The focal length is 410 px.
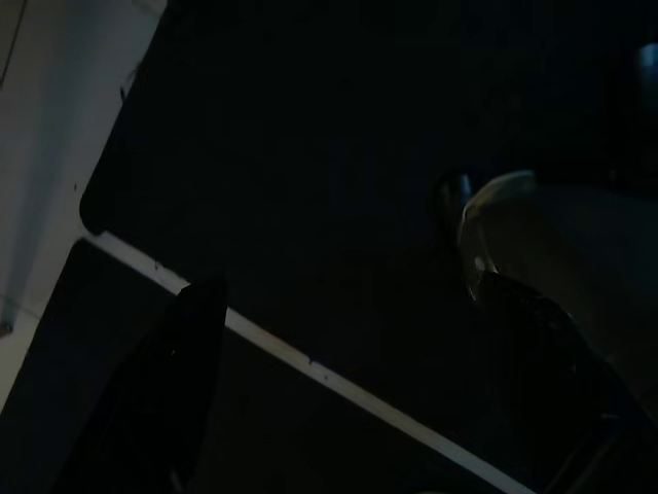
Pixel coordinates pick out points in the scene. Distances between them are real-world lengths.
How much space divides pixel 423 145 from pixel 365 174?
3.39 inches

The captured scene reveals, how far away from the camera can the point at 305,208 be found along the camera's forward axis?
593 millimetres

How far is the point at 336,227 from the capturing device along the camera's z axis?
59.7 centimetres

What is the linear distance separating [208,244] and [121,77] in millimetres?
267

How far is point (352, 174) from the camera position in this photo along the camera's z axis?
0.575 meters

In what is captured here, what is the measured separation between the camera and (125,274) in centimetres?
66.5

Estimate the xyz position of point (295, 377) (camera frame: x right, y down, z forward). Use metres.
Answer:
(-0.054, 0.214, 0.679)

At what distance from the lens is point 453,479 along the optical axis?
690 mm

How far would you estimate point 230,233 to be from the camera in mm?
612

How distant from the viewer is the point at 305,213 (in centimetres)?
59.6

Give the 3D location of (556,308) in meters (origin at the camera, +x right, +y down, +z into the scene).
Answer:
(0.048, 0.013, 0.085)

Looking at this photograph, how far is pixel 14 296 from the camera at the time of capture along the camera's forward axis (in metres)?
0.710

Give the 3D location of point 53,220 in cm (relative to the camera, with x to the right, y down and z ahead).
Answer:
(-43.8, -4.3, 64.8)

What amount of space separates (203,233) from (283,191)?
140mm

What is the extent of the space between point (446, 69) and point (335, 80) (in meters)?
0.144

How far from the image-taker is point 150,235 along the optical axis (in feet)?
2.078

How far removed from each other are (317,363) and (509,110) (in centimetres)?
46.9

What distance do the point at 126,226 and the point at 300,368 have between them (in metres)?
0.356
